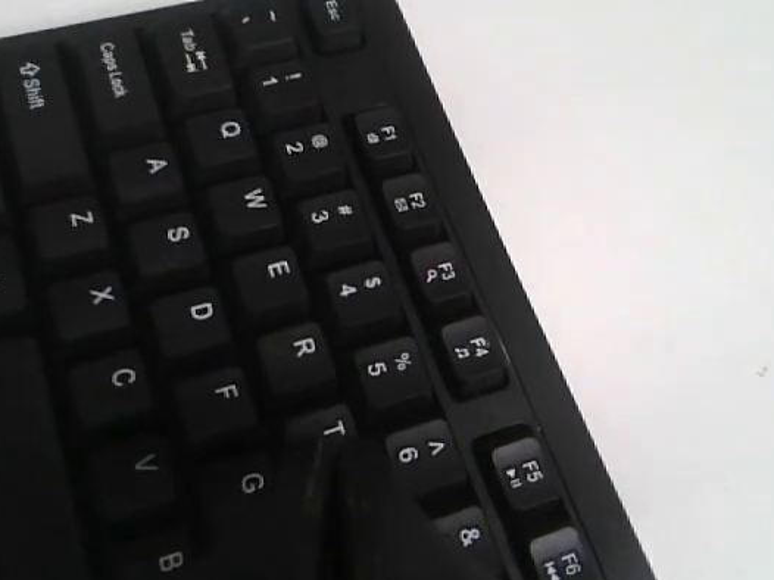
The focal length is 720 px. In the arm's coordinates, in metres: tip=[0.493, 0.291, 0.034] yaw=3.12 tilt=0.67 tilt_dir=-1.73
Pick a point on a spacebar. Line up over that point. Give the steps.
Spacebar: pixel (37, 558)
Going straight down, the gripper lands at: (314, 532)
Gap right in the picture ≈ -0.051 m
Gap up in the picture ≈ -0.006 m
Picture right, in the arm's axes = (cos(yaw), sin(yaw)) = (cos(3.12), sin(3.12)) = (-1.000, 0.022)
Picture up, in the arm's axes = (-sin(yaw), cos(yaw)) = (-0.022, -1.000)
Move = gap right * picture right + gap up * picture up = -0.051 * (-1.000, 0.022) + (-0.006) * (-0.022, -1.000) = (0.051, 0.005) m
Target = tip + move = (0.493, 0.291) + (0.051, 0.005) = (0.544, 0.296) m
Distance to move = sqrt(0.051^2 + 0.005^2) = 0.051 m
Lined up already (within 0.02 m)? 0.051 >= 0.02, so no
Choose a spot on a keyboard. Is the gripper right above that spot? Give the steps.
Keyboard: pixel (171, 246)
Going straight down, the gripper lands at: (314, 532)
Gap right in the picture ≈ -0.032 m
Gap up in the picture ≈ 0.059 m
Picture right, in the arm's axes = (cos(yaw), sin(yaw)) = (cos(3.12), sin(3.12)) = (-1.000, 0.022)
Picture up, in the arm's axes = (-sin(yaw), cos(yaw)) = (-0.022, -1.000)
Move = gap right * picture right + gap up * picture up = -0.032 * (-1.000, 0.022) + 0.059 * (-0.022, -1.000) = (0.031, -0.060) m
Target = tip + move = (0.493, 0.291) + (0.031, -0.060) = (0.524, 0.231) m
Distance to move = sqrt(0.031^2 + (-0.060)^2) = 0.068 m
Lined up (within 0.02 m)? 0.068 >= 0.02, so no
